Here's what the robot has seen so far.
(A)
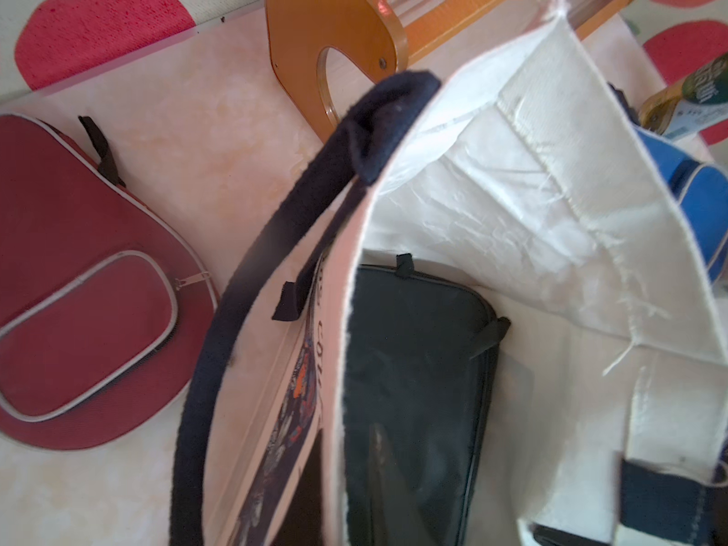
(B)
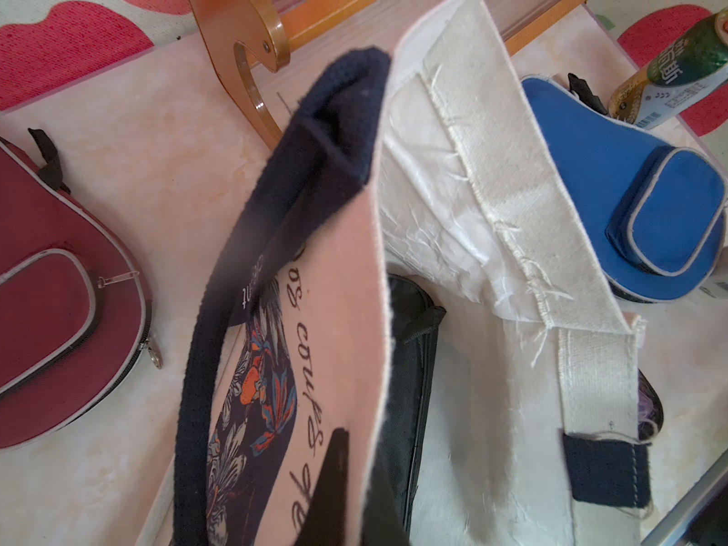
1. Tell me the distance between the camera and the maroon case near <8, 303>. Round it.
23 cm
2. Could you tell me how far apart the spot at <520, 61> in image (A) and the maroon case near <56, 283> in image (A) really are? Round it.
34 cm
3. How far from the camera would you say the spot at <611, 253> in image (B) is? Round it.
33 cm
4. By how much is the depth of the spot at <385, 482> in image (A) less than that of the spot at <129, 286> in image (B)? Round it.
20 cm
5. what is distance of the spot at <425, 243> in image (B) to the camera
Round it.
20 cm
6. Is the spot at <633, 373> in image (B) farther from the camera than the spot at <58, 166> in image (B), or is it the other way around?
the spot at <58, 166> in image (B)
